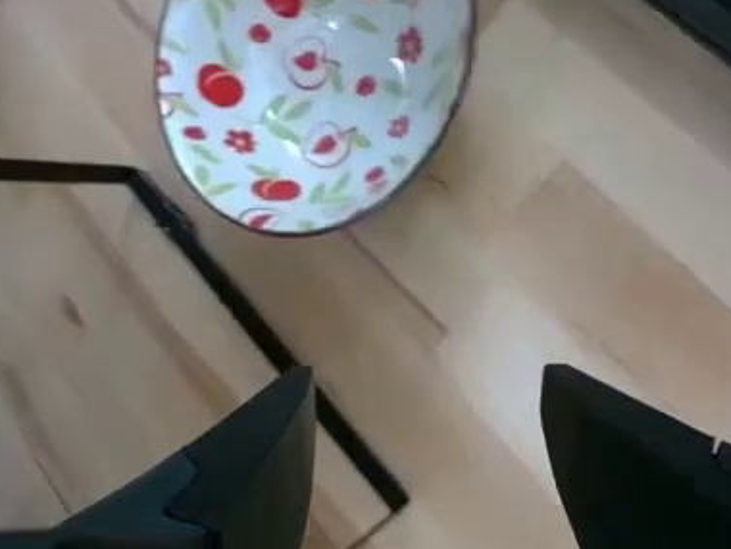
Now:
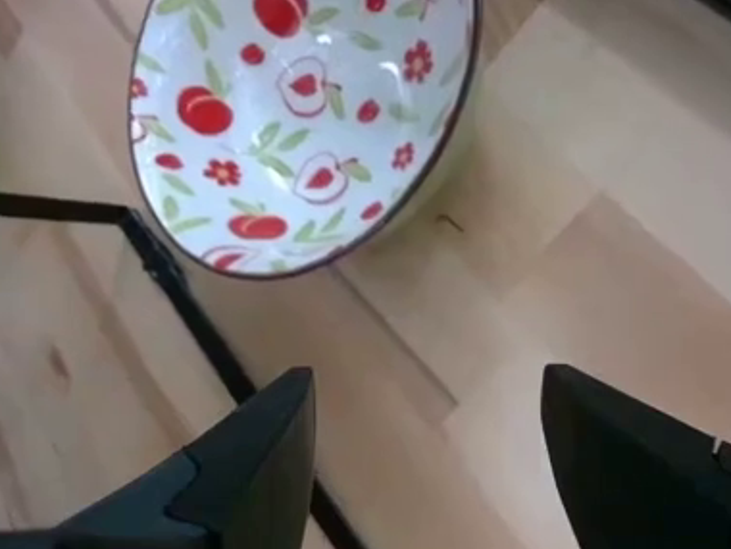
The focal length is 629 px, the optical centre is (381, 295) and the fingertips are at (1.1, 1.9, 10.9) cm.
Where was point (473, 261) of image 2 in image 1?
[458, 214]
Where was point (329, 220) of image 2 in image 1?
[337, 182]
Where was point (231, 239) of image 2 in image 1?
[256, 201]
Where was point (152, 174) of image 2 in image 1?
[182, 145]
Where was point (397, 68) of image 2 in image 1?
[391, 49]
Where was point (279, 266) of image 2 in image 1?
[307, 226]
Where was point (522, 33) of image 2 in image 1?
[497, 20]
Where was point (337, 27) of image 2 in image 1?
[336, 11]
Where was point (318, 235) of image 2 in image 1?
[330, 197]
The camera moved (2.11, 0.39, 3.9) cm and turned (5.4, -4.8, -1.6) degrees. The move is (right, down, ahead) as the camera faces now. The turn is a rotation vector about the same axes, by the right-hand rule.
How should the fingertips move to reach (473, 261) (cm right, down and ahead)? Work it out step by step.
Match in image 1: (458, 214)
Lens distortion: small
With the camera's turn undone = (458, 214) rotated by (-5.4, 4.8, 1.6) degrees = (513, 276)
Shift in x = 513 - 473 = 40 px
Pixels from centre = 513 - 381 = 132 px
Depth = (focal length * move right - pixels from centre * move ahead) / shift = (629 * 2.11 - 132 * 3.9) / 40 = (1327.19 - 514.8) / 40 = 812.39 / 40 = 20.3 cm
Right of the camera = (x - centre x) * depth / focal length = (473 - 381) * 20.3 / 629 = 3.0 cm
Down from the camera = (y - centre y) * depth / focal length = (261 - 295) * 20.3 / 629 = -1.1 cm
From the fingertips = (right, down, depth) - fingertips = (3.0, -1.1, 20.3) - (1.1, 1.9, 10.9) = (1.9, -3.0, 9.4) cm
Between the fingers? no
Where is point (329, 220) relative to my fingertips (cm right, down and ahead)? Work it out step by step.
Match in image 1: (337, 182)
Lens distortion: small
With the camera's turn undone = (337, 182) rotated by (-5.4, 4.8, 1.6) degrees = (392, 242)
Shift in x = 392 - 329 = 63 px
Pixels from centre = 392 - 381 = 11 px
Depth = (focal length * move right - pixels from centre * move ahead) / shift = (629 * 2.11 - 11 * 3.9) / 63 = (1327.19 - 42.9) / 63 = 1284.29 / 63 = 20.4 cm
Right of the camera = (x - centre x) * depth / focal length = (329 - 381) * 20.4 / 629 = -1.7 cm
Down from the camera = (y - centre y) * depth / focal length = (220 - 295) * 20.4 / 629 = -2.4 cm
From the fingertips = (right, down, depth) - fingertips = (-1.7, -2.4, 20.4) - (1.1, 1.9, 10.9) = (-2.8, -4.3, 9.5) cm
Between the fingers? no
